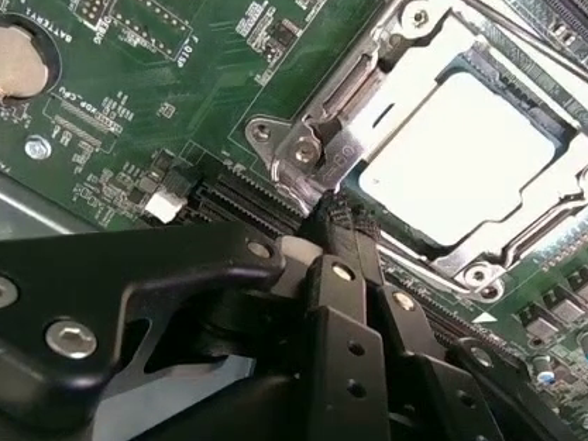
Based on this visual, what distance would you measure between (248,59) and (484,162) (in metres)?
0.070

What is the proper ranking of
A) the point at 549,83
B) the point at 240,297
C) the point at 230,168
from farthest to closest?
1. the point at 230,168
2. the point at 549,83
3. the point at 240,297

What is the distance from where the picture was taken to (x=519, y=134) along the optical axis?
15.0 centimetres

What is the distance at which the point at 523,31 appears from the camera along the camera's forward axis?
142mm

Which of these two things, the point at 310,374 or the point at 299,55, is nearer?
the point at 310,374

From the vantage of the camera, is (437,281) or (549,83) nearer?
(549,83)

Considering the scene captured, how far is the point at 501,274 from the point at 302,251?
0.270 ft

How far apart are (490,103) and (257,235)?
0.241 feet

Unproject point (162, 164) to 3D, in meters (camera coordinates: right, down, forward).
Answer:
(-0.040, -0.017, 0.172)

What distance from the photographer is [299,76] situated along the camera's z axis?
15.5 cm

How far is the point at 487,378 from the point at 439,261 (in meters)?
0.071

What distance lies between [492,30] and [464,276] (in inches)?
2.98

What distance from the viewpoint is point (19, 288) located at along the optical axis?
0.073m

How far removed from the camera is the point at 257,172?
0.565 feet

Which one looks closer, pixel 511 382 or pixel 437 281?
pixel 511 382

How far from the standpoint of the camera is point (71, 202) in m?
0.183

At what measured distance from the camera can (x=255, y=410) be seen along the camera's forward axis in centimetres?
7.7

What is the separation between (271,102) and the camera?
160mm

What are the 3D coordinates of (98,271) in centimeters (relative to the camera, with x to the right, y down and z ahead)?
(-2.9, 0.8, 8.4)

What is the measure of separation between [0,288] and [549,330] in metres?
0.172

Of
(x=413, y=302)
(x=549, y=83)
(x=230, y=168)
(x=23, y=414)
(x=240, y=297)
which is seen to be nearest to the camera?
(x=23, y=414)

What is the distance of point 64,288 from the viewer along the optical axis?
77 mm

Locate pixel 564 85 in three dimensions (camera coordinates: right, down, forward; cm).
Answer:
(7.1, -3.5, 14.9)
